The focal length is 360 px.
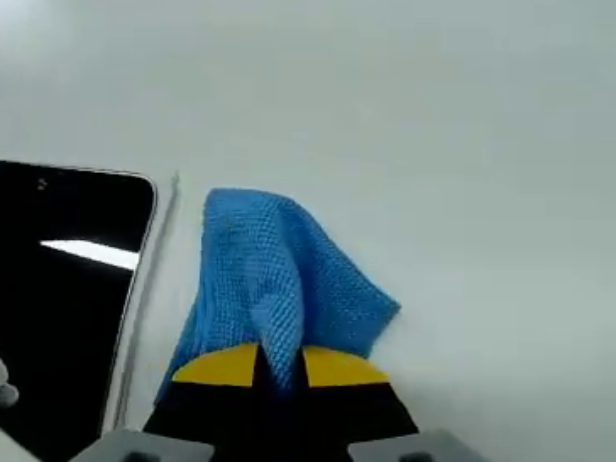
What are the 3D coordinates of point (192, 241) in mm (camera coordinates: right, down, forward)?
(-49, 5, 145)

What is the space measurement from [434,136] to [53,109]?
0.239 metres

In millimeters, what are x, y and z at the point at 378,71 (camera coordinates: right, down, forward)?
(38, -81, 169)

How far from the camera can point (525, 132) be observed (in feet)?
0.493

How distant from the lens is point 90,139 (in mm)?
173

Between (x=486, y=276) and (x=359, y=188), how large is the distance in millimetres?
65

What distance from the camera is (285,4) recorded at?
0.646ft

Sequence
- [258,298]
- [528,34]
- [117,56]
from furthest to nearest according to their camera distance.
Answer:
[117,56] → [528,34] → [258,298]

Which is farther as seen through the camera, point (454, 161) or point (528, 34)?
point (528, 34)

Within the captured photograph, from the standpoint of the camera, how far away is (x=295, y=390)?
0.098 meters

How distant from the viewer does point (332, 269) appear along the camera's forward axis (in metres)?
0.123

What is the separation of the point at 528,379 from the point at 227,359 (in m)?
0.116

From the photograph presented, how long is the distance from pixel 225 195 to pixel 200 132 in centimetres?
5.5

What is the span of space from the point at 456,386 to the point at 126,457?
0.112 m

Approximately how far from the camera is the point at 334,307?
120 mm

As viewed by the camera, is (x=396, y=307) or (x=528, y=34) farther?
(x=528, y=34)

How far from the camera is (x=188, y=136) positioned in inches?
6.51

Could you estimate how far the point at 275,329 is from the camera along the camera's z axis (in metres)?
0.105

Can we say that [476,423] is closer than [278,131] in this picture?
Yes

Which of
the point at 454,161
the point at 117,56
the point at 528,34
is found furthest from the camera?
the point at 117,56

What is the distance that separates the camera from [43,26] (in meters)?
0.240

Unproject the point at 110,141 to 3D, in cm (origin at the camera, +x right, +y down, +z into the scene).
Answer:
(-10.8, -4.8, 17.0)

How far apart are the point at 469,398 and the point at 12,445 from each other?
218 millimetres
